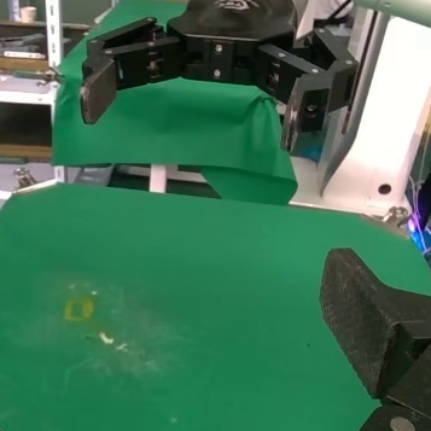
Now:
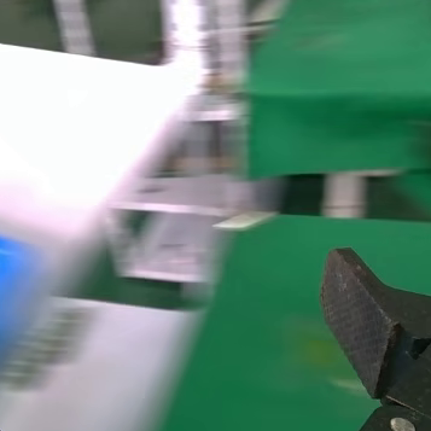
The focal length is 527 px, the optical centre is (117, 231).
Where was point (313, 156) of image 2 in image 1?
[124, 146]
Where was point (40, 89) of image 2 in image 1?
out of view
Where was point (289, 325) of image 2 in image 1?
[53, 286]
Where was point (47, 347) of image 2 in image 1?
out of view
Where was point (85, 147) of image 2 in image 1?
out of view
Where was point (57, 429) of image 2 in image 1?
out of view
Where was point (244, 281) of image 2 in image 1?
[18, 244]
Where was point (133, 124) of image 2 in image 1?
out of view
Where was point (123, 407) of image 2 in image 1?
out of view
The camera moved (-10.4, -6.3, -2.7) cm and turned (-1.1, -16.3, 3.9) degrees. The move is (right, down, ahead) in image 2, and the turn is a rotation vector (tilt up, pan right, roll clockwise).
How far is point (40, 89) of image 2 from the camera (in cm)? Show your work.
Match in image 1: out of view, so can't triangulate
Depth ≈ 61.9 cm
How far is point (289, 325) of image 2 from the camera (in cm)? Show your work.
Match in image 1: (53, 286)
Lens distortion: small
Corrected for the turn = (53, 286) rotated by (1.1, 16.3, -3.9) degrees = (207, 275)
Shift in x = 207 - 289 = -82 px
Pixels from centre = 207 - 117 = 90 px
Depth = (focal length × move right - pixels from centre × move ahead) / shift = (527 × (-10.4) - 90 × (-2.7)) / (-82) = (-5480.8 - (-243)) / (-82) = -5237.8 / (-82) = 63.9 cm
